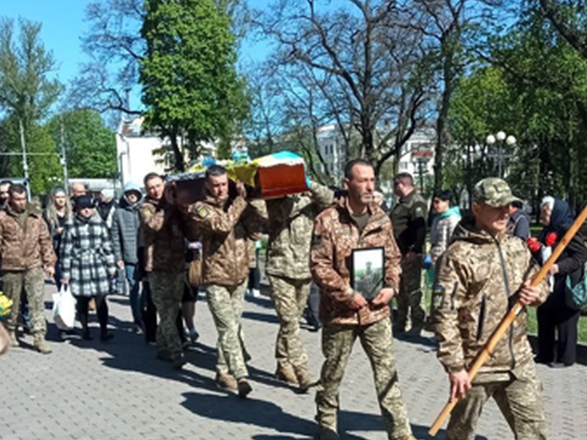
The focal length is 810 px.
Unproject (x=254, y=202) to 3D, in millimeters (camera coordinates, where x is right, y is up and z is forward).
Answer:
(-357, 163, 7444)

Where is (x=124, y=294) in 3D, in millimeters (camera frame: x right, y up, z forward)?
(-3016, -1338, 14813)

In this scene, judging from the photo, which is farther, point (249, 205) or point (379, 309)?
point (249, 205)

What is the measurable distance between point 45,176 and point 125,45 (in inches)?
1416

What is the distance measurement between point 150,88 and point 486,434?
3243 centimetres

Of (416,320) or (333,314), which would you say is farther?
(416,320)

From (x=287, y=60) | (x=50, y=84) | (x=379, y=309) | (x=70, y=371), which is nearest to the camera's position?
(x=379, y=309)

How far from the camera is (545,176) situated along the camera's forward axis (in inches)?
1861

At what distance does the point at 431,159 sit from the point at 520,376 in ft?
212

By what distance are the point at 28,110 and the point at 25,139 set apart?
2.33 m

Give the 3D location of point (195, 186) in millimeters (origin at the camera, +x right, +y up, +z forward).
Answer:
(-987, 333, 8275)

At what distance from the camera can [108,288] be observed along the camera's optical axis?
397 inches

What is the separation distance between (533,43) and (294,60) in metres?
11.8

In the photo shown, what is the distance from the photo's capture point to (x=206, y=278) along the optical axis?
733 cm

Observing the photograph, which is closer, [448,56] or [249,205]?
[249,205]

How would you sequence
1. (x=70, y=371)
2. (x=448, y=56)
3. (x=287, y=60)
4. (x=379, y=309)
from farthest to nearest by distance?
(x=287, y=60) → (x=448, y=56) → (x=70, y=371) → (x=379, y=309)

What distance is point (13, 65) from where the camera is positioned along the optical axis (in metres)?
61.1

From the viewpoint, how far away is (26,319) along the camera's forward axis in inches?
449

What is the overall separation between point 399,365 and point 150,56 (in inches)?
1202

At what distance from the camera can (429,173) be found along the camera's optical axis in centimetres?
6982

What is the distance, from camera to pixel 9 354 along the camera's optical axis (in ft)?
32.1

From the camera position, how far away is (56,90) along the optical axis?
62.7m

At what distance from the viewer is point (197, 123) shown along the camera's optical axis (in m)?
37.0
